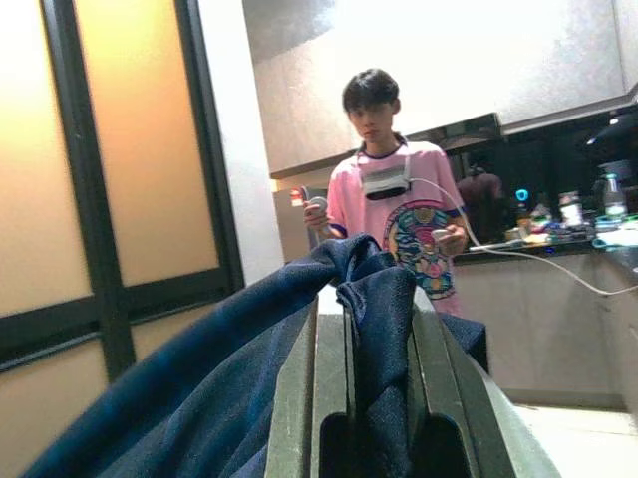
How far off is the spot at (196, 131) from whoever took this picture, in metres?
1.144 metres
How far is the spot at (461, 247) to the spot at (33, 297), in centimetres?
113.2 centimetres
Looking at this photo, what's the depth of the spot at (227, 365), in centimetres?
11.9 centimetres
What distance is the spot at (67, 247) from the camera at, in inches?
32.8 inches
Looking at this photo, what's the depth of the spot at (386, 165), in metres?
1.425 metres
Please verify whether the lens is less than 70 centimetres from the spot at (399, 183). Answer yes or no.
no
